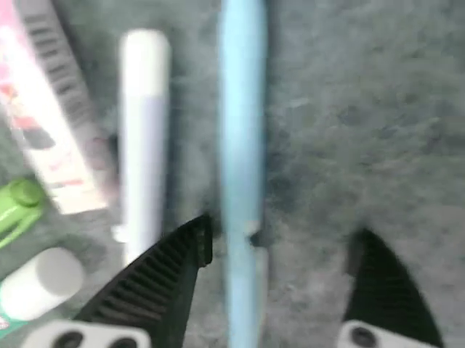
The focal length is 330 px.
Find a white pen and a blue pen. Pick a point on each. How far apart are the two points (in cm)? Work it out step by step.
White pen: pixel (143, 130), depth ≈ 9.9 cm
Blue pen: pixel (240, 145), depth ≈ 9.7 cm
Difference across the image ≈ 2.9 cm
Depth difference = 9.9 − 9.7 = 0.2 cm
Total distance = √(difference across the image² + depth difference²) = √(2.9² + 0.2²) = 2.9 cm
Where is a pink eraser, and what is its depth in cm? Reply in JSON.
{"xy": [43, 138], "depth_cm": 9.2}
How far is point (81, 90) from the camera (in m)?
0.097
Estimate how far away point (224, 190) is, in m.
0.106
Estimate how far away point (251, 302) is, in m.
0.123
